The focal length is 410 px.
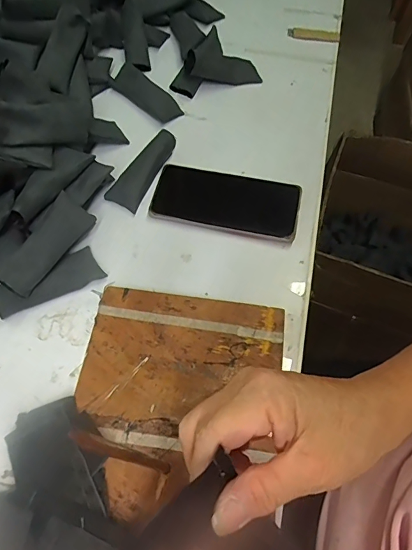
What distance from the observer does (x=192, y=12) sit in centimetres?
61.6

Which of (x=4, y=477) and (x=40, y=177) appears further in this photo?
(x=40, y=177)

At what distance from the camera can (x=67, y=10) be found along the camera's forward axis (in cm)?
49.1

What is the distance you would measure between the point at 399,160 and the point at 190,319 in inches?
29.58

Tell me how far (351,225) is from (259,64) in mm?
591

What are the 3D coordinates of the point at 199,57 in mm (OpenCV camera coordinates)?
(-8, -284, 536)

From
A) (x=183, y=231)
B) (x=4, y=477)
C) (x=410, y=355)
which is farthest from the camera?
(x=183, y=231)

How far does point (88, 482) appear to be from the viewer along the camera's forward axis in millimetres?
313

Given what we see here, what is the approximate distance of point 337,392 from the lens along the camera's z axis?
0.673ft

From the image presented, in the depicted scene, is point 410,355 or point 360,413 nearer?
point 360,413

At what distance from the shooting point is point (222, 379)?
36.2 cm

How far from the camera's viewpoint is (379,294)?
75.0 centimetres

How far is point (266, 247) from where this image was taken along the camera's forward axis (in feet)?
1.453

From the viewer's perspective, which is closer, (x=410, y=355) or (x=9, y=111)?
(x=410, y=355)

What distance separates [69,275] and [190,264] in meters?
0.123

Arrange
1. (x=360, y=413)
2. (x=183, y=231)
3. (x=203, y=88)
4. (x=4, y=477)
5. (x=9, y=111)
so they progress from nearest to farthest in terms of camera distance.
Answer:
1. (x=360, y=413)
2. (x=4, y=477)
3. (x=9, y=111)
4. (x=183, y=231)
5. (x=203, y=88)

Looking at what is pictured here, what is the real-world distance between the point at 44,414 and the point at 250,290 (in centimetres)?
22.2

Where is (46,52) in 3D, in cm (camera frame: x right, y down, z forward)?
(-19.6, -27.3, 50.6)

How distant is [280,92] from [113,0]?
271 millimetres

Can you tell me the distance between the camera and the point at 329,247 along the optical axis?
39.73 inches

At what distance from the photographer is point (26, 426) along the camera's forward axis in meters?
0.342

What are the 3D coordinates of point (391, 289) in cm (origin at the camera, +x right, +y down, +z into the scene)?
(33.1, 2.7, 73.6)

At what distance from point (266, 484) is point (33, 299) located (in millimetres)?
298
